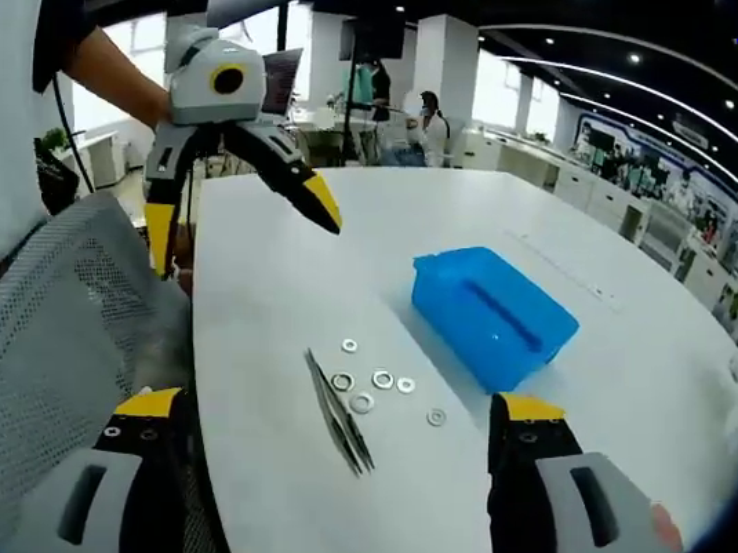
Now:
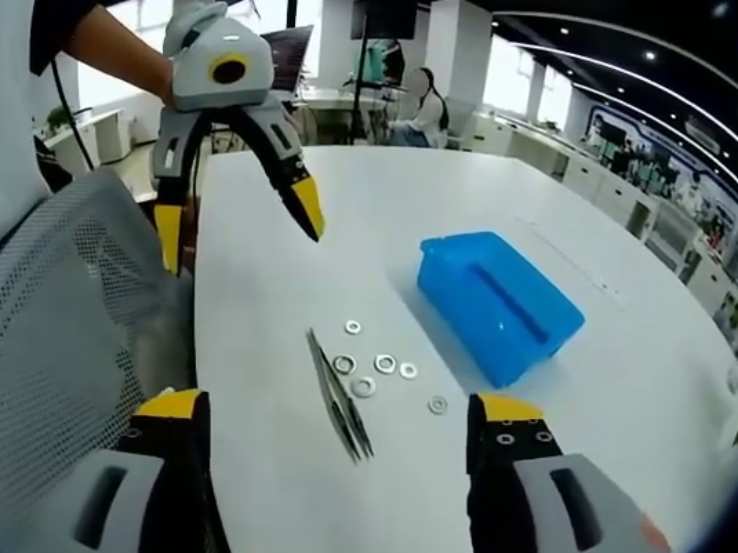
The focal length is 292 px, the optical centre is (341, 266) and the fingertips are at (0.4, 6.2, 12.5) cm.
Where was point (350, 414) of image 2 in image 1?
[350, 429]
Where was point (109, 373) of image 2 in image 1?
[108, 392]
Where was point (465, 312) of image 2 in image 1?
[459, 325]
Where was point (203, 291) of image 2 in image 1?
[201, 313]
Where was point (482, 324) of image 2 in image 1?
[476, 336]
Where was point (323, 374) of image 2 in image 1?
[322, 392]
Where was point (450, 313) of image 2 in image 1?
[444, 328]
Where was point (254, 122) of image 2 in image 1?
[251, 134]
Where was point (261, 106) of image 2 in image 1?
[256, 122]
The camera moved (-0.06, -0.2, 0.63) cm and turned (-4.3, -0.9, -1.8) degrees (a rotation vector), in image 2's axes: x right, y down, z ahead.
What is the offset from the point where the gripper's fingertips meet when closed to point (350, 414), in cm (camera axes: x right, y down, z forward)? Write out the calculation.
In image 1: (350, 429)
Lens distortion: too large to triangulate
Depth by eye ≈ 19.5 cm
Right of the camera ≈ 0.6 cm
Down from the camera ≈ 10.9 cm
From the fingertips = (right, down, depth) - fingertips = (0.6, 10.9, 19.5) - (0.4, 6.2, 12.5) = (0.2, 4.7, 7.0) cm
Between the fingers? no
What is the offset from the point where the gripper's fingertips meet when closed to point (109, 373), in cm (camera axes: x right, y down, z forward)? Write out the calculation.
In image 1: (108, 392)
Lens distortion: too large to triangulate
Depth by eye ≈ 14.8 cm
Right of the camera ≈ -16.5 cm
Down from the camera ≈ 7.6 cm
From the fingertips = (right, down, depth) - fingertips = (-16.5, 7.6, 14.8) - (0.4, 6.2, 12.5) = (-16.9, 1.4, 2.3) cm
Between the fingers? no
